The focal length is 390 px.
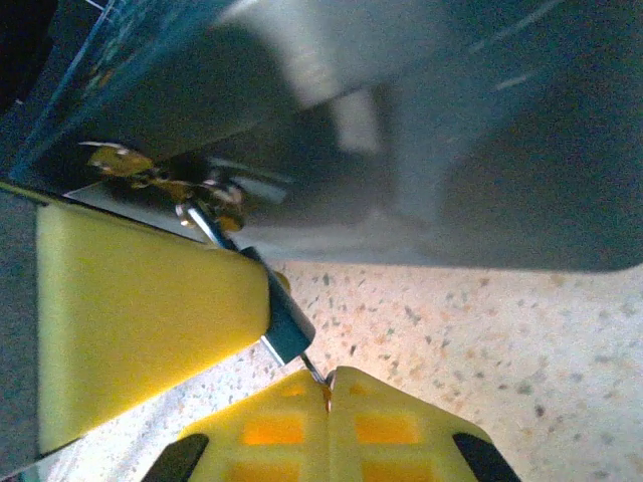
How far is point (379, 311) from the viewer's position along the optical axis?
0.434 ft

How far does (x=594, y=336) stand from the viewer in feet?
0.29

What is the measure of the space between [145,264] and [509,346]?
0.09 m

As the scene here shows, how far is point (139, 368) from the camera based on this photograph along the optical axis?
0.06 m

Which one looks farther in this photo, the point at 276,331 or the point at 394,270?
the point at 394,270

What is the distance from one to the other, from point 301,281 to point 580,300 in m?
0.10

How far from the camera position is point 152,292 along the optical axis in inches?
2.50

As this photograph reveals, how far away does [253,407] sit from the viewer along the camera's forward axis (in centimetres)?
7.3

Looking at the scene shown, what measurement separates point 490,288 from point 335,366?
0.06m

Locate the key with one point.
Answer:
[316, 373]

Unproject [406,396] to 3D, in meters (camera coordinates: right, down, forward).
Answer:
(0.016, 0.029, 0.076)

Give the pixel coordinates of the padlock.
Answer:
(288, 319)

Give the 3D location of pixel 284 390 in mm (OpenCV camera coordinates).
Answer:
(-8, 29, 80)

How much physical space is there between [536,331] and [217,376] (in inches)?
5.68

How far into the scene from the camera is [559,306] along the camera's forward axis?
9.6cm

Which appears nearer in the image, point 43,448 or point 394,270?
point 43,448

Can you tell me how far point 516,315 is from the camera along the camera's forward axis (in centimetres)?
10.2

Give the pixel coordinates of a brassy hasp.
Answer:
[122,162]

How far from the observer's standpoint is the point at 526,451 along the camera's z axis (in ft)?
0.31

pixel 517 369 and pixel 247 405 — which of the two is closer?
pixel 247 405
